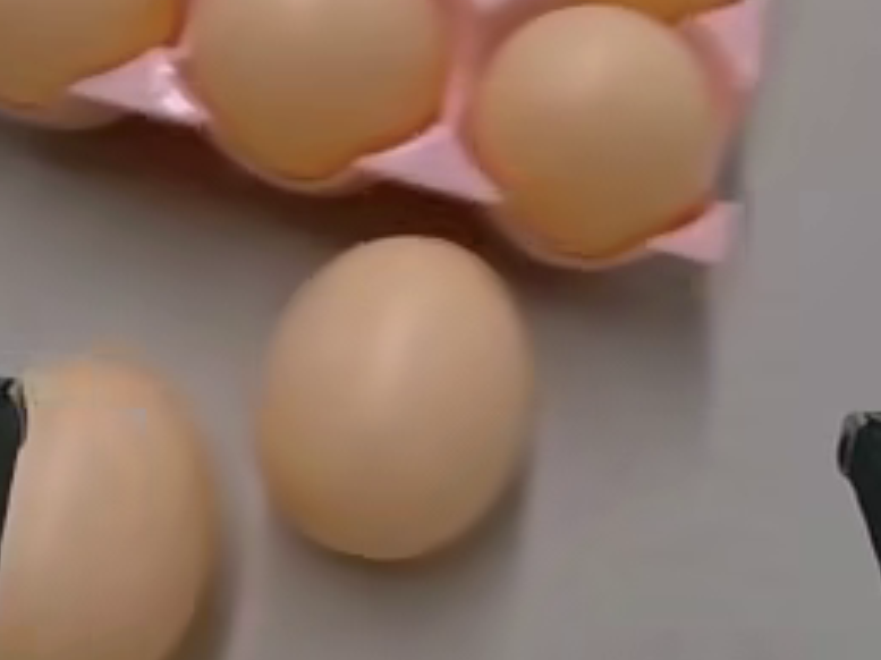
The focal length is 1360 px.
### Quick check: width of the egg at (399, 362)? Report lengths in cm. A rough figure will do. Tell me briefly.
The width of the egg at (399, 362) is 4 cm.

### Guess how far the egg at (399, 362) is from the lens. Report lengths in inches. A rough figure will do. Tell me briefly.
From the viewpoint of this photo, the egg at (399, 362) is 7 in away.

